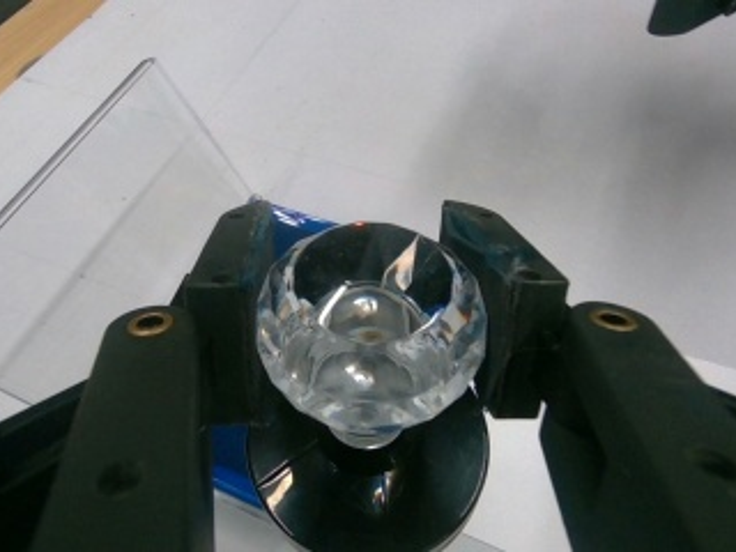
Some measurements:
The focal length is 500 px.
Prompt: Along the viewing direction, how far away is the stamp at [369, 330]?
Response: ~0.096m

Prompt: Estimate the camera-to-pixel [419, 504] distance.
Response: ~0.100m

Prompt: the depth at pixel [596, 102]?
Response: ~0.320m

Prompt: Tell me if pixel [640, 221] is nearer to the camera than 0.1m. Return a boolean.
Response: false

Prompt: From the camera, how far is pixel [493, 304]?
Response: ~0.091m

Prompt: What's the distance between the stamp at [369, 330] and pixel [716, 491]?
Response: ~0.057m

